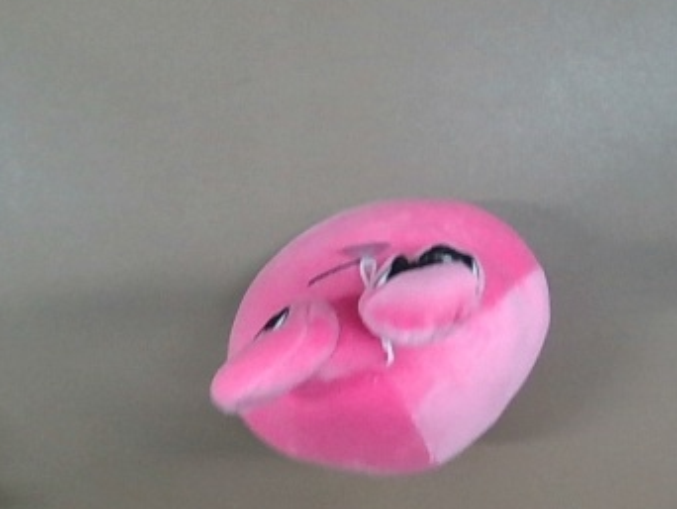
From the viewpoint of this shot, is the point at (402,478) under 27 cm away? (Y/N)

N

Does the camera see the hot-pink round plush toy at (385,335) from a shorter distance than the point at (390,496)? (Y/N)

Y

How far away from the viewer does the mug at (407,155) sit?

not in the image

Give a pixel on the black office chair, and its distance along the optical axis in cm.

not in this picture

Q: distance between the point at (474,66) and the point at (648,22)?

11 cm

